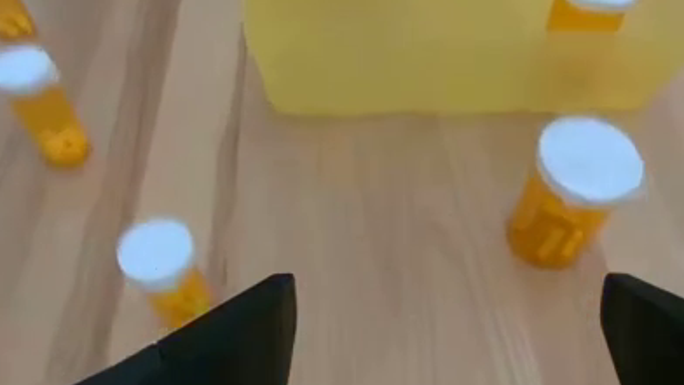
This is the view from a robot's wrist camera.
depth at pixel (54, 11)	38.2 cm
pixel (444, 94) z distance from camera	31.5 cm
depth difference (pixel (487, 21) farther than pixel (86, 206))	8.6 cm
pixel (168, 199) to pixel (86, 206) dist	4.0 cm
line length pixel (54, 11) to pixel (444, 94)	25.9 cm
